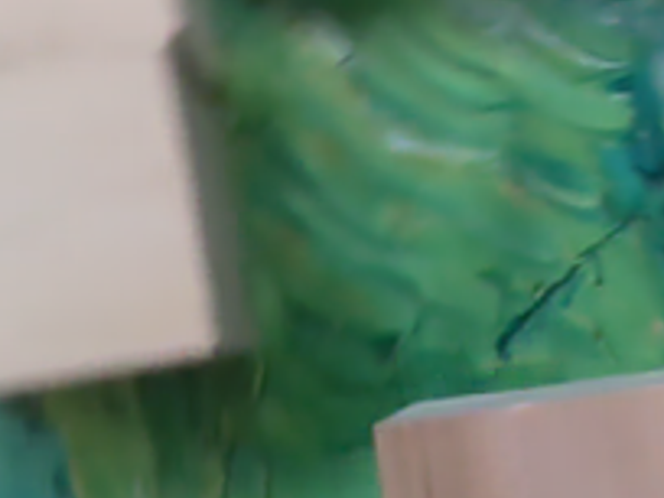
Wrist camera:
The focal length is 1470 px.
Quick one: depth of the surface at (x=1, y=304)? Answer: about 27.4 cm
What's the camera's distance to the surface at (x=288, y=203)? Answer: about 33.0 cm
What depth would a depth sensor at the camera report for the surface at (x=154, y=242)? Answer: about 27.4 cm
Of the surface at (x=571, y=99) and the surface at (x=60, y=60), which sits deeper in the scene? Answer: the surface at (x=571, y=99)
